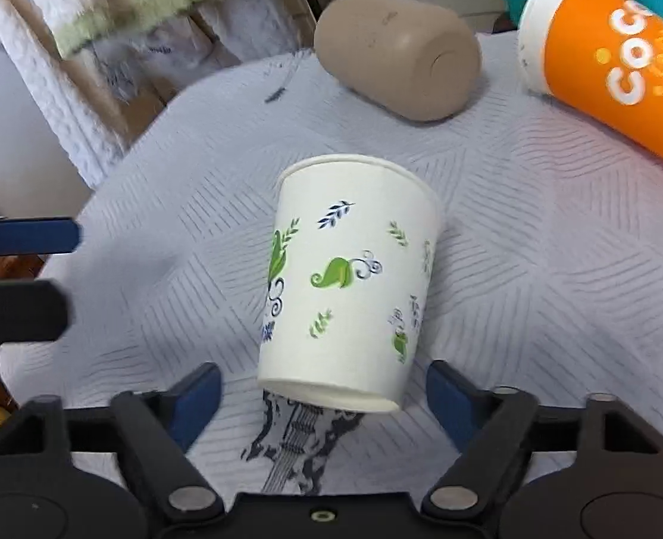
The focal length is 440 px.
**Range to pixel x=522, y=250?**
The camera is 18.7cm from pixel x=522, y=250.

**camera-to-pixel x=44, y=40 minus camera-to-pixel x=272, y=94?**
30.3cm more distance.

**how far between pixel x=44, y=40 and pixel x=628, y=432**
Looks like 101.0cm.

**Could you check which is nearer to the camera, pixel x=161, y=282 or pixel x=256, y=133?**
Pixel x=161, y=282, it seems.

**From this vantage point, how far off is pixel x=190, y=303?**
Close to 24.1cm.

